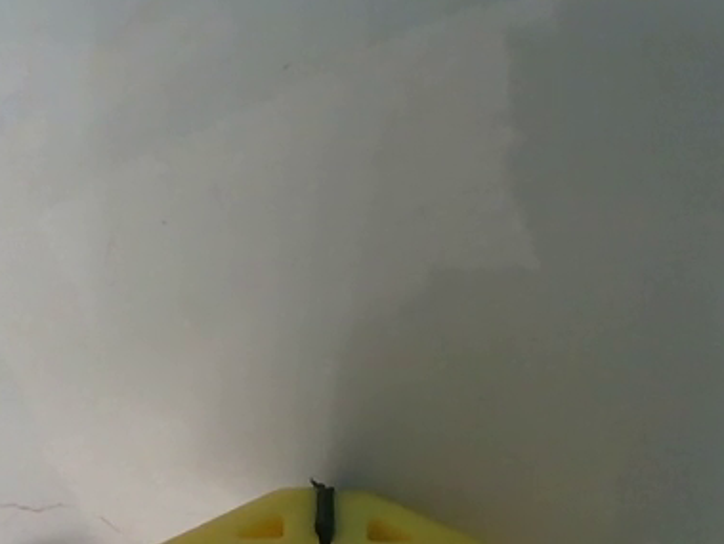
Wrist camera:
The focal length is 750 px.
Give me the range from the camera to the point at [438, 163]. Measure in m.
The point at [438, 163] sits about 0.083 m away.
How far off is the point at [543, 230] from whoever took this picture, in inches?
About 3.2 in from the camera.
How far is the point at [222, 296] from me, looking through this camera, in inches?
The point at [222, 296] sits about 3.8 in away.
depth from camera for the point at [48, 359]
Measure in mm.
The camera is 107 mm from the point at [48, 359].
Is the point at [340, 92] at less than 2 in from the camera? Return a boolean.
False
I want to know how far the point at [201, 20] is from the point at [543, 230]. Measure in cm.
Approximately 4.7 cm.
